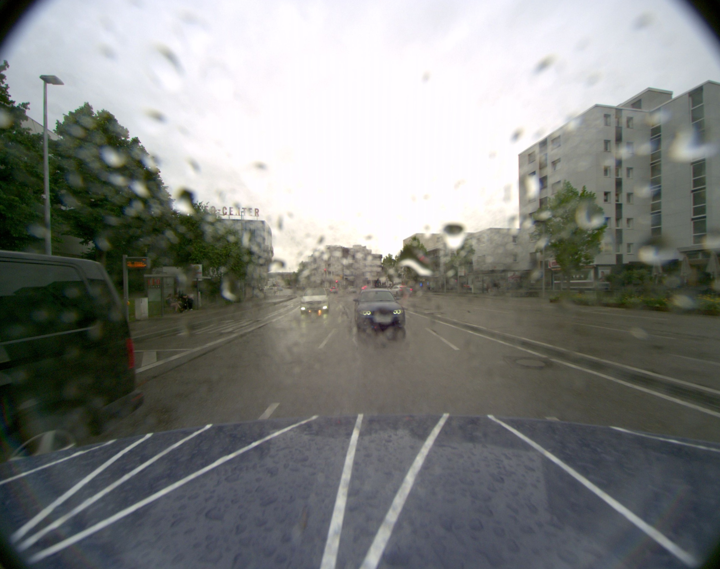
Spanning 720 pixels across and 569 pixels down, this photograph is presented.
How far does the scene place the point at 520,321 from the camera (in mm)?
9921

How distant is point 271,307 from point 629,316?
866 inches

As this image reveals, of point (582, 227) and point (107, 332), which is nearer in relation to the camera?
point (107, 332)

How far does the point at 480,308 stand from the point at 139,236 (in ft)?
98.4

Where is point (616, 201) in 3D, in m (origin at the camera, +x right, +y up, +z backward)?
(28.04, 9.48, -27.78)

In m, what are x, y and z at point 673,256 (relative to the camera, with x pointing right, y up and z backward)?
(32.62, 3.22, -26.46)

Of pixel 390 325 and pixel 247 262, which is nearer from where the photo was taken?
pixel 390 325

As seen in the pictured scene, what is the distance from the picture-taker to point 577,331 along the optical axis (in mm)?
7714

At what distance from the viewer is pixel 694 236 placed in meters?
25.0

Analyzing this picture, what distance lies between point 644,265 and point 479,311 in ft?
89.2

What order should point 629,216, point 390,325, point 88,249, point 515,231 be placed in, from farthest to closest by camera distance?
point 515,231 → point 629,216 → point 88,249 → point 390,325

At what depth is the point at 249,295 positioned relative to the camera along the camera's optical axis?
135ft

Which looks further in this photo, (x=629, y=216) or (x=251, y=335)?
(x=629, y=216)

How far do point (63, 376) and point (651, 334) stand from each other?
456 inches

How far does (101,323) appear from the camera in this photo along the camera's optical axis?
2.41m

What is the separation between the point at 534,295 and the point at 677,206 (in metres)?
18.7

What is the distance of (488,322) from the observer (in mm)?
10133

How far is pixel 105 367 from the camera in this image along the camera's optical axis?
7.66 feet

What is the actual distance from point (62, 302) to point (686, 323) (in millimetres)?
14399

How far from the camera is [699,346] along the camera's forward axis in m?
5.64

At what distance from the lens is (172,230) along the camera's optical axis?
25262 mm

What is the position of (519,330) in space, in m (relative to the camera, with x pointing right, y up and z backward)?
(5.19, -1.42, -8.27)

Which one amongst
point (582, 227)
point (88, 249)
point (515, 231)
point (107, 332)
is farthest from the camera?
point (515, 231)
